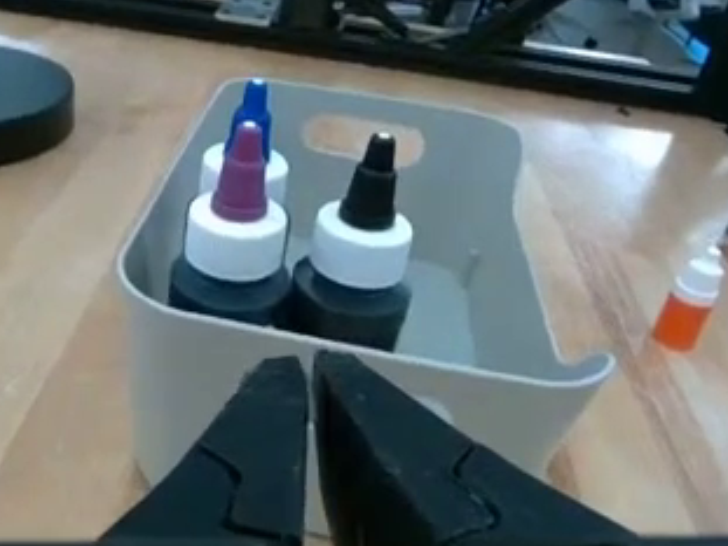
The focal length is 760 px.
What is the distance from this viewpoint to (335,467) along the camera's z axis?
0.092 m

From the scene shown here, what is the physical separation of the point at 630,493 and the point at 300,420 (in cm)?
24.1

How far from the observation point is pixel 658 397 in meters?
0.347

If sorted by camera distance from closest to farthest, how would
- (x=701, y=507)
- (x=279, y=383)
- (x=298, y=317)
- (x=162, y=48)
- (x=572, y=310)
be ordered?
(x=279, y=383) → (x=298, y=317) → (x=701, y=507) → (x=572, y=310) → (x=162, y=48)

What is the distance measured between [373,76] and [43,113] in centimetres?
32.5

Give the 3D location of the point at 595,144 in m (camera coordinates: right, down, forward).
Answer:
(0.171, -0.098, 0.606)

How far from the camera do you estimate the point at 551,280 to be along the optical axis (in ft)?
1.360

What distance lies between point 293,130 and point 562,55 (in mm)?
460

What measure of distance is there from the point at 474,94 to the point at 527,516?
628 mm

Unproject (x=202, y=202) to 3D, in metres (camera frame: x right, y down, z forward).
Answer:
(-0.047, -0.020, 0.215)

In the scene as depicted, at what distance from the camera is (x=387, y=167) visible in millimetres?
209

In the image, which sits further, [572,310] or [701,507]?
[572,310]

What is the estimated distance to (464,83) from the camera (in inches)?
27.03

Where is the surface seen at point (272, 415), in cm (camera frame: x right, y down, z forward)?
(-1.0, 1.5, 8.3)

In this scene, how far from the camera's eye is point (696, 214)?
1.712 ft

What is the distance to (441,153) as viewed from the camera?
368 millimetres

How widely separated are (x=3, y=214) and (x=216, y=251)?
0.211m

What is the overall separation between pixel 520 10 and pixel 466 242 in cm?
39.1

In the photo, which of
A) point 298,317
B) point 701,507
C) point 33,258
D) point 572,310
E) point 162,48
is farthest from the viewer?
point 162,48

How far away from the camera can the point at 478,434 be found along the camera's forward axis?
0.727 ft

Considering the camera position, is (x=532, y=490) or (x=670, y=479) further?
(x=670, y=479)

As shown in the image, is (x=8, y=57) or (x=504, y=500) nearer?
(x=504, y=500)

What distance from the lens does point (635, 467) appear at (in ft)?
1.001
